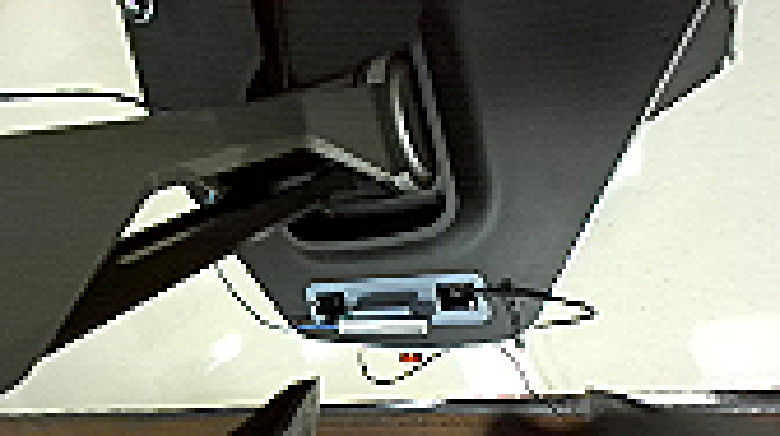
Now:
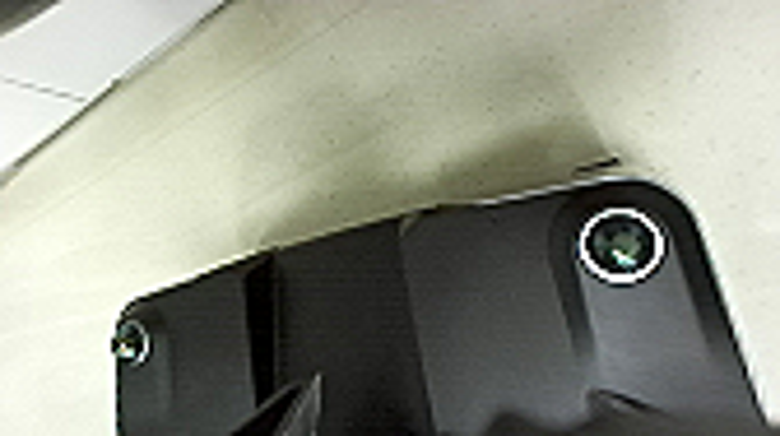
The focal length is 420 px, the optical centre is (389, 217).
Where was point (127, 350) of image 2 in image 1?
[133, 5]
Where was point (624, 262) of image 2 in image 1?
out of view
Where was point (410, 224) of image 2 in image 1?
out of view
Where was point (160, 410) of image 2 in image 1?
[174, 59]
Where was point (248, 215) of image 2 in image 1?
out of view
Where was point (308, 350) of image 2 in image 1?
out of view
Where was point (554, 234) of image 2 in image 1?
out of view
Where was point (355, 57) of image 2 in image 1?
out of view
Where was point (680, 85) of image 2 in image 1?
out of view
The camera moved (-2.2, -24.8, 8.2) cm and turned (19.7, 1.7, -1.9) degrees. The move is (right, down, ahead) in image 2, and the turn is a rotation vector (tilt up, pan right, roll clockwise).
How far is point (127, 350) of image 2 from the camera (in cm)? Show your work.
Match in image 1: (133, 5)
Lens distortion: small
Corrected for the turn = (133, 5) rotated by (-19.7, -1.7, 1.9) degrees = (148, 155)
Disparity in y = 155 − 350 = -195 px
Pixels from centre = 155 − 217 = -62 px
Depth = (focal length × move down − pixels from centre × move ahead) / disparity = (420 × (-24.8) − (-62) × 8.2) / (-195) = (-10416 − (-508.4)) / (-195) = -9907.6 / (-195) = 50.8 cm
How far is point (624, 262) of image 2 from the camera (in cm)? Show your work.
Match in image 1: out of view, so can't triangulate
Estimated depth ≈ 30.5 cm
